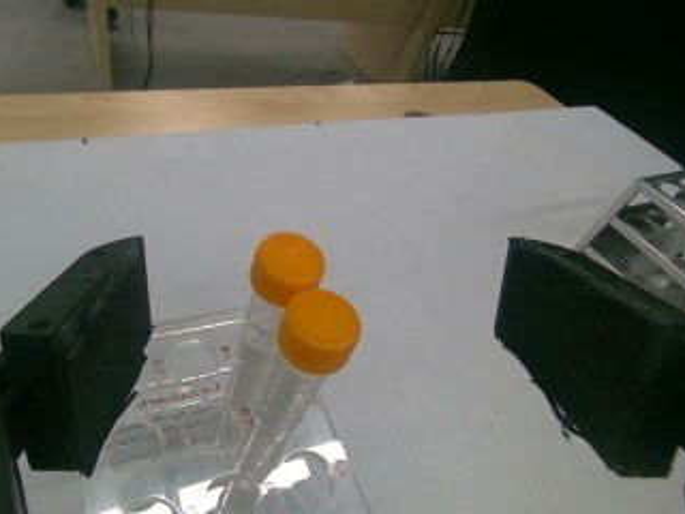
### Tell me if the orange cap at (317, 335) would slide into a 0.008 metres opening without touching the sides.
No

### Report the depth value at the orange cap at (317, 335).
117 millimetres

